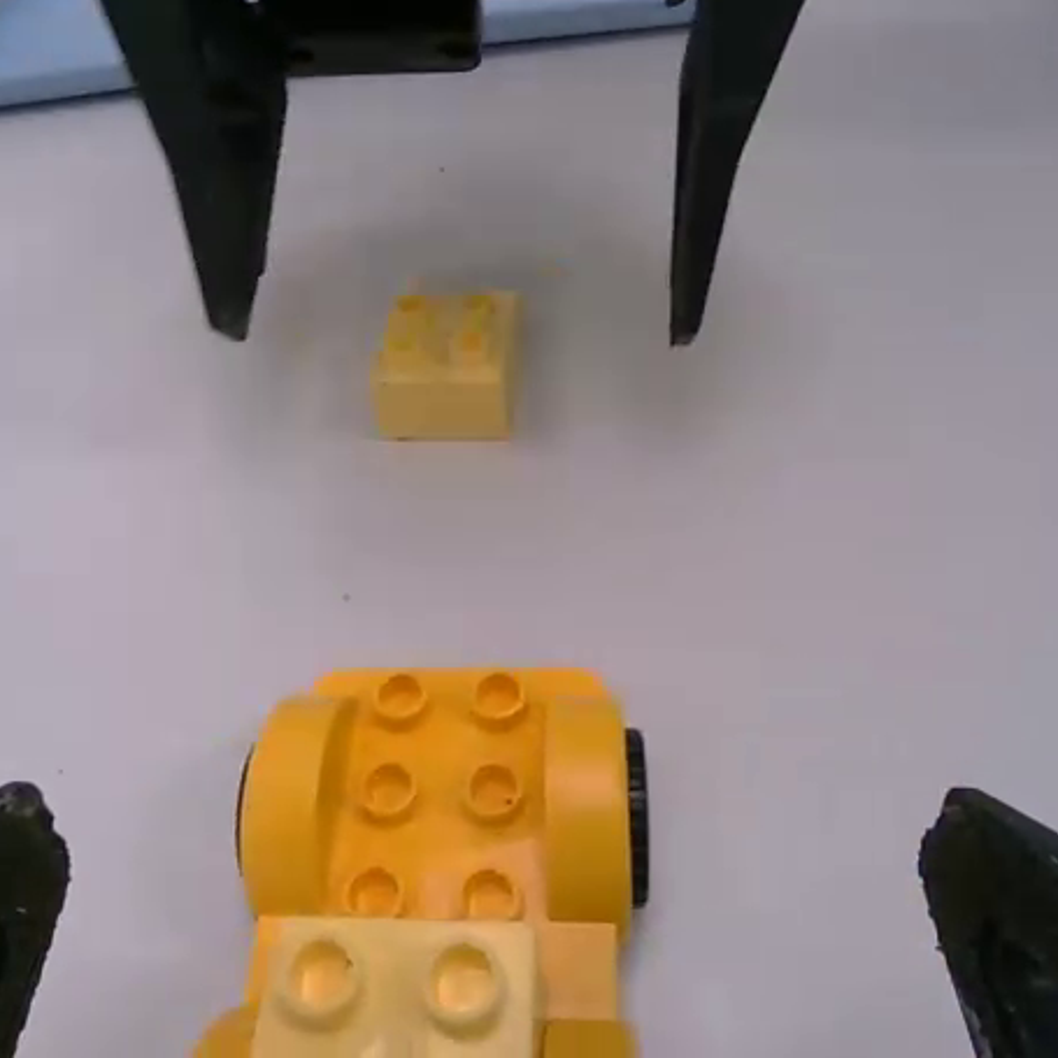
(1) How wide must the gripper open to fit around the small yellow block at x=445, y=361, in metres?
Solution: roughly 0.032 metres
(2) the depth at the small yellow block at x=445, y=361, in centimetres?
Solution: roughly 21.2 centimetres
